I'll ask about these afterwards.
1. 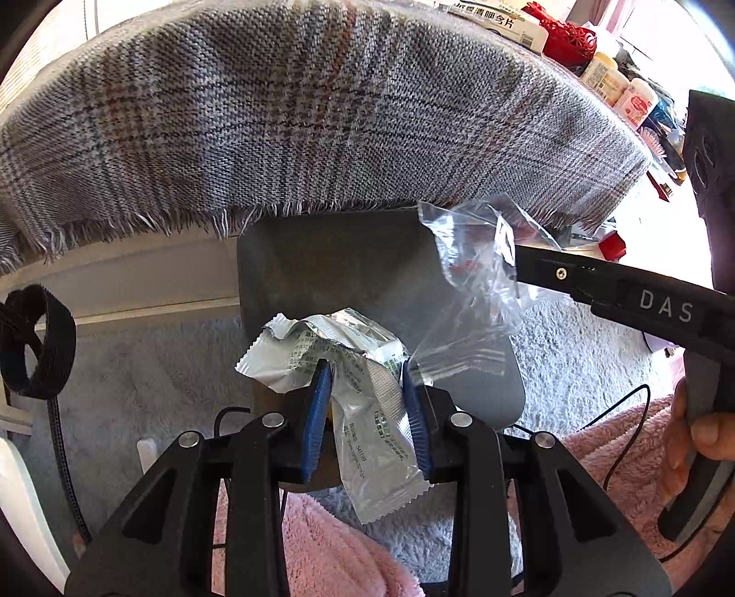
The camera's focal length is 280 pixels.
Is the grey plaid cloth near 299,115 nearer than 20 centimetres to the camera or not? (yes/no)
Yes.

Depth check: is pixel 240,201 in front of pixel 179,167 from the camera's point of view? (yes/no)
No.

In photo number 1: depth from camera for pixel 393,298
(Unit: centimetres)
19.6 centimetres.

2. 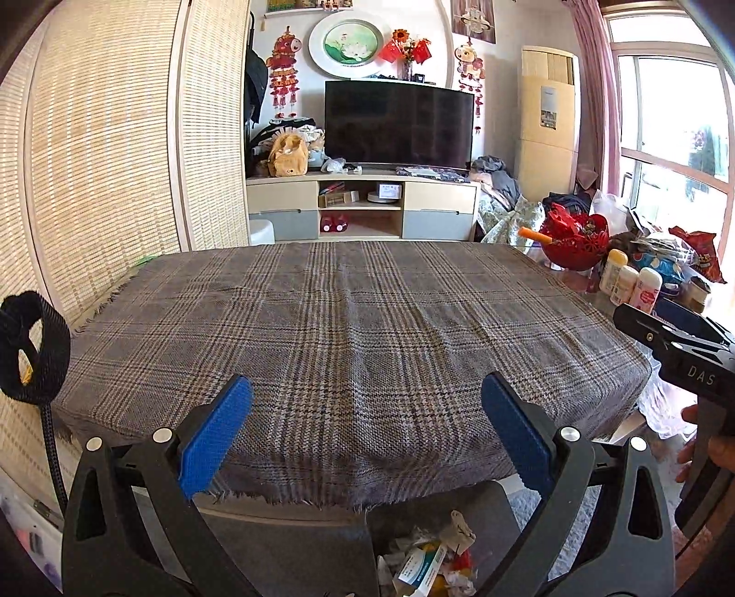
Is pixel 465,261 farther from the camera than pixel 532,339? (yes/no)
Yes.

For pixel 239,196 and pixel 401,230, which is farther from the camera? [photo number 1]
Pixel 401,230.

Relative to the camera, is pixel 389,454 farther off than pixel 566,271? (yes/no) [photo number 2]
No.

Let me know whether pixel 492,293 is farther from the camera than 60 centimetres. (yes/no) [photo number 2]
No.

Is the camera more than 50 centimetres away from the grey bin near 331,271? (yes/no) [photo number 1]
No.

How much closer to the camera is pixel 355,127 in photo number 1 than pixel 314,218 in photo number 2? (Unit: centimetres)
145.7 centimetres.

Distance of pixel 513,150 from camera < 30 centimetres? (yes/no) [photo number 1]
Yes.

